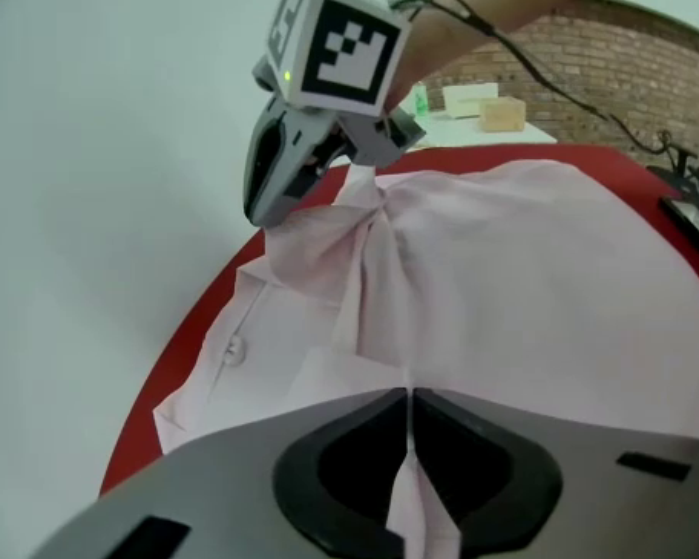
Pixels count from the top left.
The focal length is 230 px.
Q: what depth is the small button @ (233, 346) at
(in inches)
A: ~9.3 in
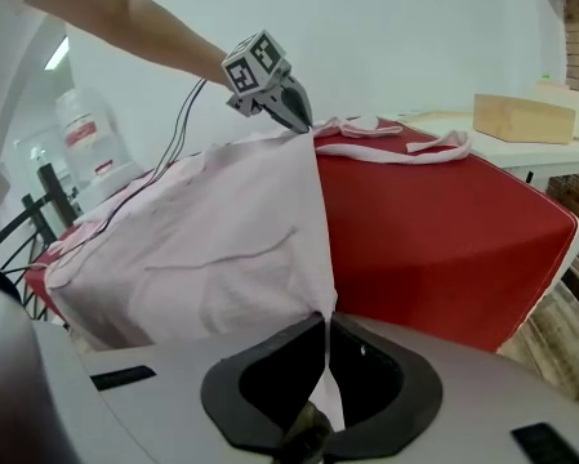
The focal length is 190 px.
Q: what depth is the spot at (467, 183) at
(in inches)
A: ~5.8 in
